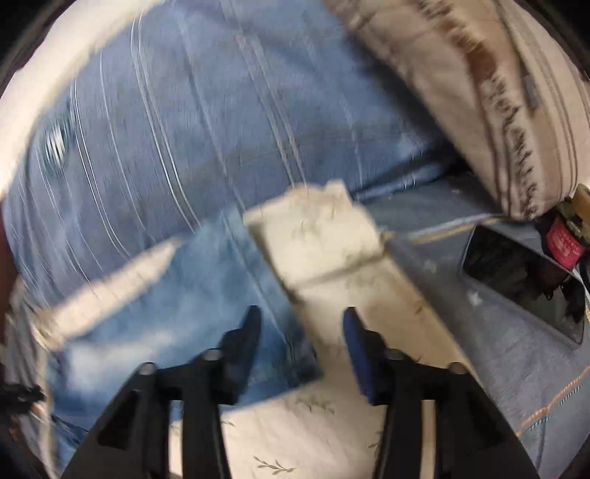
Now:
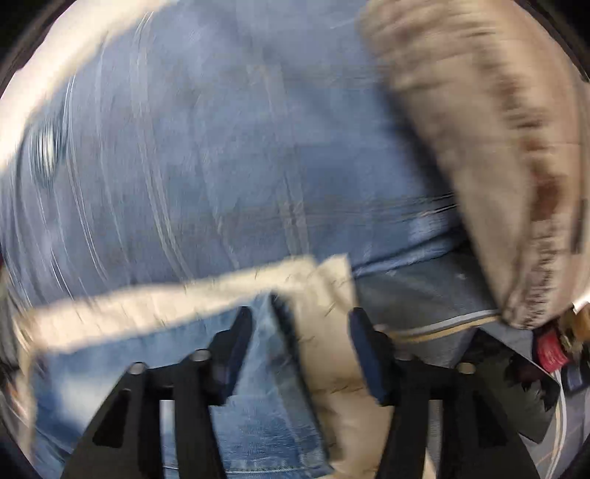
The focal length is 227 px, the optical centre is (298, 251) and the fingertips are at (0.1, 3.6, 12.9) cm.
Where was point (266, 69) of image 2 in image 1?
[247, 38]
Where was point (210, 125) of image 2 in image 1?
[207, 88]
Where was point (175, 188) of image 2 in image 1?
[181, 144]
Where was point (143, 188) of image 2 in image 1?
[152, 150]
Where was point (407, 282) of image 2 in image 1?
[404, 200]
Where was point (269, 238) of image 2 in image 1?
[269, 171]
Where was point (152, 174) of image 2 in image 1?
[161, 136]
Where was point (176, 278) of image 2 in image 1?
[187, 227]
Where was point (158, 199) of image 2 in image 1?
[166, 157]
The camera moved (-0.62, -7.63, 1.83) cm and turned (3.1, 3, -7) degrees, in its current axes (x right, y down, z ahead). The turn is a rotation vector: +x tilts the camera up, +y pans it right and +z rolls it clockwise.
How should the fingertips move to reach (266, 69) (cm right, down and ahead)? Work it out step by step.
Match in image 1: (247, 38)
Lens distortion: too large to triangulate
Depth by eye: about 18.8 cm
Right of the camera: about -3.6 cm
Down from the camera: about -20.0 cm
From the fingertips = (right, down, depth) - fingertips = (-3.6, -20.0, 18.8) - (0.1, 3.6, 12.9) = (-3.7, -23.6, 5.9) cm
Would the fingertips close on that exact spot? no
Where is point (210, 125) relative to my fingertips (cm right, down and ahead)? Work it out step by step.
Match in image 1: (207, 88)
Lens distortion: too large to triangulate
Depth by eye: about 20.9 cm
Right of the camera: about -9.8 cm
Down from the camera: about -13.8 cm
From the fingertips = (right, down, depth) - fingertips = (-9.8, -13.8, 20.9) - (0.1, 3.6, 12.9) = (-9.9, -17.4, 8.0) cm
Would the fingertips close on that exact spot? no
